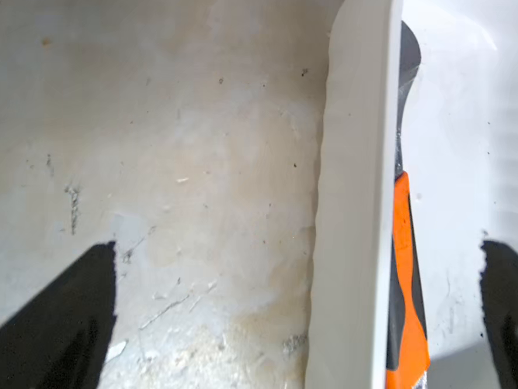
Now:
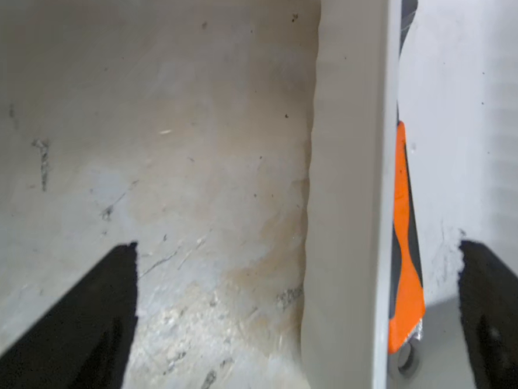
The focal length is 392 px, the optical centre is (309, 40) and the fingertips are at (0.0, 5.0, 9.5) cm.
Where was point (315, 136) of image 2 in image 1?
[321, 184]
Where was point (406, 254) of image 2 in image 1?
[410, 304]
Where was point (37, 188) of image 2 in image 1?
[67, 231]
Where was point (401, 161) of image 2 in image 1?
[404, 209]
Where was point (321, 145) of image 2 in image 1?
[327, 192]
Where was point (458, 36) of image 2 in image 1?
[463, 88]
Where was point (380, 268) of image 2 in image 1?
[378, 304]
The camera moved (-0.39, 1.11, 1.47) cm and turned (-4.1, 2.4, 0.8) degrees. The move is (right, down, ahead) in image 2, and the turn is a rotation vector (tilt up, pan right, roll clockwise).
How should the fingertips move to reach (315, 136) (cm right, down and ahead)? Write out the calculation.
Match in image 1: (321, 184)
Lens distortion: small, but non-square pixels can throw off triangulation
Depth by eye ≈ 18.0 cm
Right of the camera ≈ 0.3 cm
Down from the camera ≈ 4.1 cm
Offset = (right, down, depth) − fingertips = (0.3, 4.1, 18.0) − (0.0, 5.0, 9.5) = (0.3, -0.9, 8.5) cm
Between the fingers? no
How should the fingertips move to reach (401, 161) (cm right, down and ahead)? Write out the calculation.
Match in image 1: (404, 209)
Lens distortion: small, but non-square pixels can throw off triangulation
Depth by eye ≈ 18.7 cm
Right of the camera ≈ 4.4 cm
Down from the camera ≈ 5.4 cm
Offset = (right, down, depth) − fingertips = (4.4, 5.4, 18.7) − (0.0, 5.0, 9.5) = (4.4, 0.4, 9.2) cm
Between the fingers? no
